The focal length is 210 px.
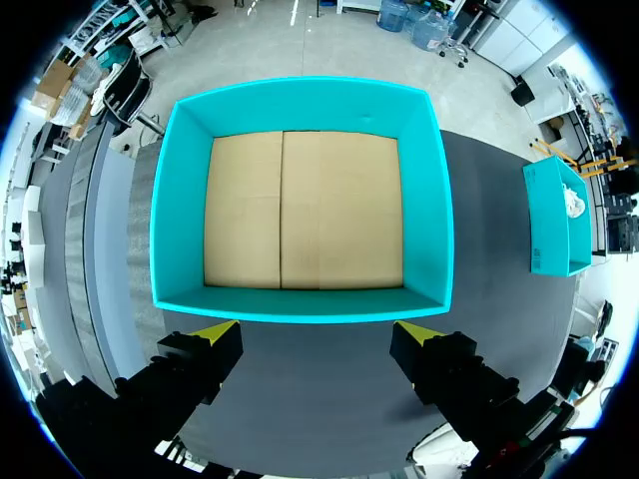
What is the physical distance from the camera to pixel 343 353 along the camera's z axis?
347 millimetres

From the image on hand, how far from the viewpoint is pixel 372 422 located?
346 mm

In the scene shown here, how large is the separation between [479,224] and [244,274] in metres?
0.48

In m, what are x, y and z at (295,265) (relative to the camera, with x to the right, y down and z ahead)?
(-0.037, 0.035, 0.343)

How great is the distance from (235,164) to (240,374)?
0.41 metres

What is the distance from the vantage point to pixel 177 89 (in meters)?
0.62

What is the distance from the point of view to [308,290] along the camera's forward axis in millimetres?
337

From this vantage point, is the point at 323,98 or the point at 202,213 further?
the point at 202,213

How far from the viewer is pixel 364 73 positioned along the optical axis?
0.65 m

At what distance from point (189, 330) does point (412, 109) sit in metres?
0.57

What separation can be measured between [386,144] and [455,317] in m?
0.37

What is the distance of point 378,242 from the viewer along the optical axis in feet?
1.13

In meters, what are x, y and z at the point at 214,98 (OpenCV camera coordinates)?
(-0.149, -0.211, 0.222)

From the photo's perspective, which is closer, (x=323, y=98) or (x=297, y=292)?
(x=323, y=98)

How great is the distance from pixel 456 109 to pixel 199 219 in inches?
41.34

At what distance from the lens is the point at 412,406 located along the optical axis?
0.35 metres

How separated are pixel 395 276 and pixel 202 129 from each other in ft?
1.42

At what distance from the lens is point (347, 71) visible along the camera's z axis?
0.65m

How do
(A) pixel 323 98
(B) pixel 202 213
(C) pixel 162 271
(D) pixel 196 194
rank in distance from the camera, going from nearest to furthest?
(C) pixel 162 271
(A) pixel 323 98
(D) pixel 196 194
(B) pixel 202 213

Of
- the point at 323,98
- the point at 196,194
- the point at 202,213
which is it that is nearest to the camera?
the point at 323,98

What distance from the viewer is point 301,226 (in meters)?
0.34

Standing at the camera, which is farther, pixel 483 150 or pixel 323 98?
pixel 483 150

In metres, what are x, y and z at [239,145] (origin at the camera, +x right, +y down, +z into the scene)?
(-0.146, -0.184, 0.341)
